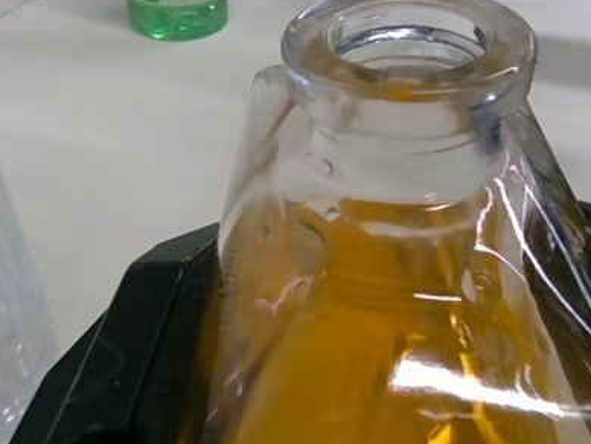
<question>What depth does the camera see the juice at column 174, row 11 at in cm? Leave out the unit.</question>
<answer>36.1</answer>
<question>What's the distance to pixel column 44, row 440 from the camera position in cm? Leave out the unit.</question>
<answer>6.4</answer>
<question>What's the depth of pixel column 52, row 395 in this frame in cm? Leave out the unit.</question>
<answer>6.6</answer>
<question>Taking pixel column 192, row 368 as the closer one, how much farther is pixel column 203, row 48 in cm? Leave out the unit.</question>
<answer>29.6</answer>
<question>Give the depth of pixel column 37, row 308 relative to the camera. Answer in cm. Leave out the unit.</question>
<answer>18.9</answer>
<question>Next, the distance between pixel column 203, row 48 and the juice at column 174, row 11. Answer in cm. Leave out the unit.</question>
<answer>2.7</answer>
